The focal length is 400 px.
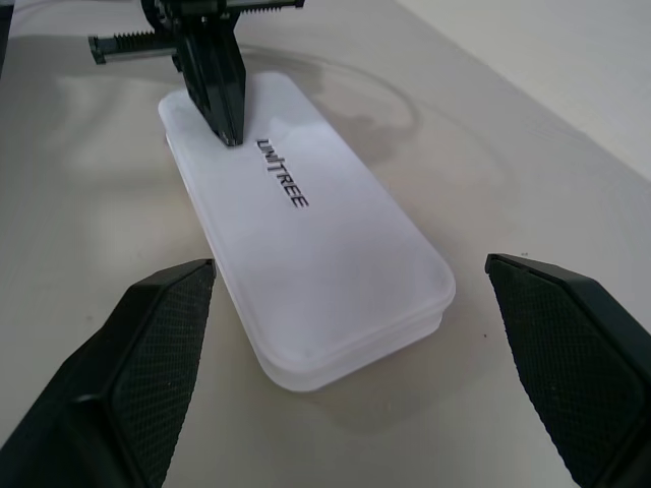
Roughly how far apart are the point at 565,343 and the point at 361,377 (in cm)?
10.3

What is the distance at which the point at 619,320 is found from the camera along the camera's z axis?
0.065 m

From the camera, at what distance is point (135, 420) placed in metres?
0.060

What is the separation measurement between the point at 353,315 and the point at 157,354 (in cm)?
9.7

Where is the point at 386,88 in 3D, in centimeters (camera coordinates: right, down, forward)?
(5.2, -12.3, 31.8)

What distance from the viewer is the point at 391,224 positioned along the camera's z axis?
190 millimetres

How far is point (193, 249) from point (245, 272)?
5.1 cm

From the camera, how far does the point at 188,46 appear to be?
0.734 feet

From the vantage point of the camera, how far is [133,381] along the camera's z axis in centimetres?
6.0

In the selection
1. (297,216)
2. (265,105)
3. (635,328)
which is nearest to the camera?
(635,328)

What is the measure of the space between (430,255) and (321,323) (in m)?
0.059

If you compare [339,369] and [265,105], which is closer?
[339,369]

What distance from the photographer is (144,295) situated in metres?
0.071

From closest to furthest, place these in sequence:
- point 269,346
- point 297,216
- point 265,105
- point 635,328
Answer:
point 635,328 → point 269,346 → point 297,216 → point 265,105

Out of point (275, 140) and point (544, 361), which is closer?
point (544, 361)

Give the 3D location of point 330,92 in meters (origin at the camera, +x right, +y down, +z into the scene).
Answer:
(0.007, -0.117, 0.308)

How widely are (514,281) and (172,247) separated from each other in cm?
16.6

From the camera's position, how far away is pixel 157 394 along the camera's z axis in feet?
0.218

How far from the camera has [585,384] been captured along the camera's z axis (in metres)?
0.066

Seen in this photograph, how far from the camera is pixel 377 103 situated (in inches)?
11.88

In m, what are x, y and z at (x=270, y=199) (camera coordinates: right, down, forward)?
(-0.025, -0.022, 0.198)

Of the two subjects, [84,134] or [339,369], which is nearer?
[339,369]

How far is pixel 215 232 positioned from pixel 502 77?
0.987 ft
